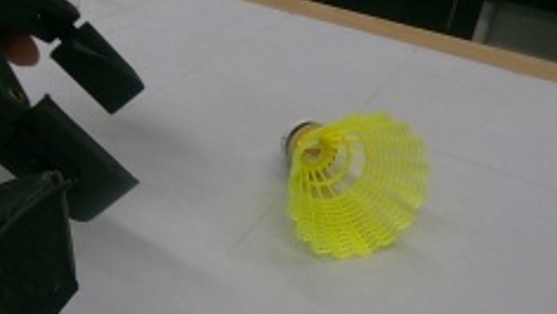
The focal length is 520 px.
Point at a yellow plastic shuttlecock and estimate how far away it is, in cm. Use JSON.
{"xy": [359, 157], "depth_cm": 25.2}
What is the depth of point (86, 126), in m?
0.291
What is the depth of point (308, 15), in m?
0.479
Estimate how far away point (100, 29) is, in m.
0.404
